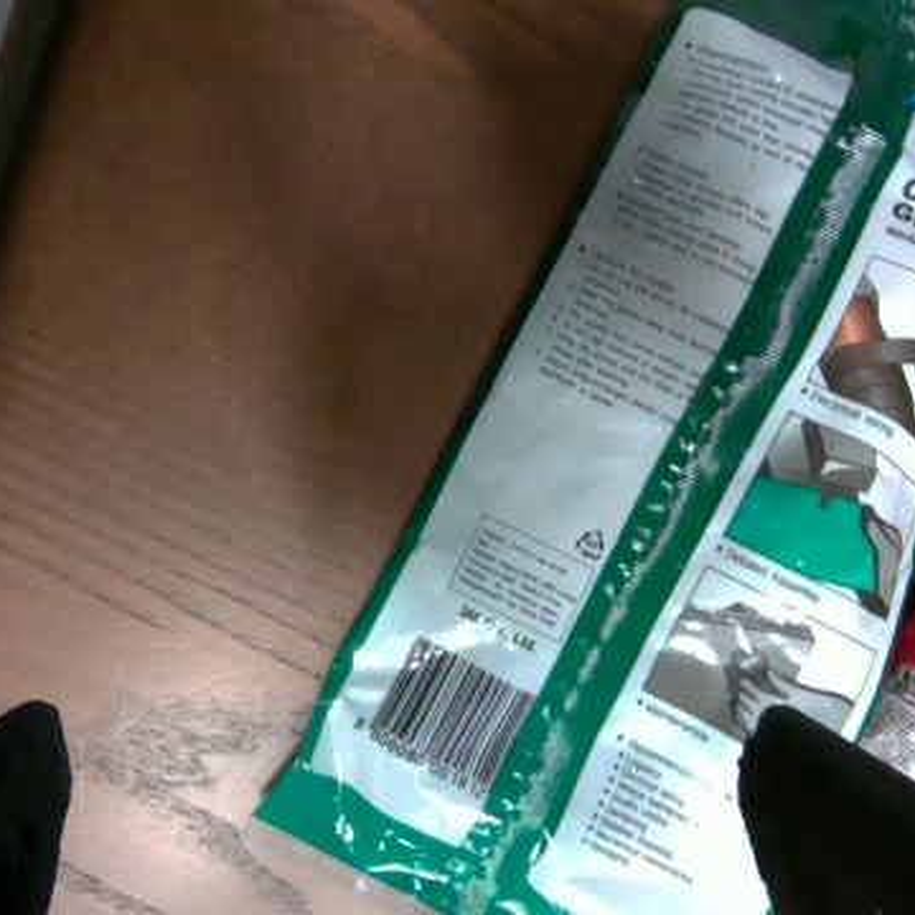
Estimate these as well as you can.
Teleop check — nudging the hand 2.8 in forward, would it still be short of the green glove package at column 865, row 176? Yes
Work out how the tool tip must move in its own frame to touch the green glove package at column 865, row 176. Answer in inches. Move 5.0 in to the right, 1.8 in up and 6.4 in forward.
